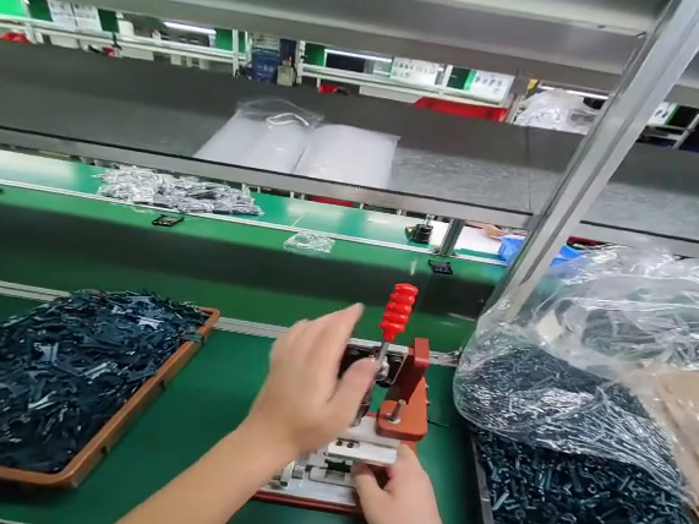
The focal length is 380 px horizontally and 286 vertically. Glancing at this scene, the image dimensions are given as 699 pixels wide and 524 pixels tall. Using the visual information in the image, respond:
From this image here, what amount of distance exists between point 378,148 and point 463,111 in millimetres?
357

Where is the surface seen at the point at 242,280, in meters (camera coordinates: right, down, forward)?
(-0.362, 0.090, 1.314)

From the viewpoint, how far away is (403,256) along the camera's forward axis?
1.477 meters

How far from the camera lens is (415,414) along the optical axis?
37.8cm

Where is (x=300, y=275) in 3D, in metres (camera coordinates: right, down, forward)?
(-0.166, 0.067, 1.310)

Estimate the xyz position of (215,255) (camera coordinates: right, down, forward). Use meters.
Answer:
(-0.395, -0.018, 1.161)

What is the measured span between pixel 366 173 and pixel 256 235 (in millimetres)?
694

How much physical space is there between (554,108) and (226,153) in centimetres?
78.1

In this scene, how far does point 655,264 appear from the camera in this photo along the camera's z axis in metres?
0.432

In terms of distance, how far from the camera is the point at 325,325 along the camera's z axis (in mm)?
310

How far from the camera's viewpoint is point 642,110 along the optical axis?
422 millimetres

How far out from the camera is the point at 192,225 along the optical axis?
1.192m

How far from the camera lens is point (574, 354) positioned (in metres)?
0.541

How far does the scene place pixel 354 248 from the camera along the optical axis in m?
1.310

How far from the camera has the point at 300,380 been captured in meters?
0.279
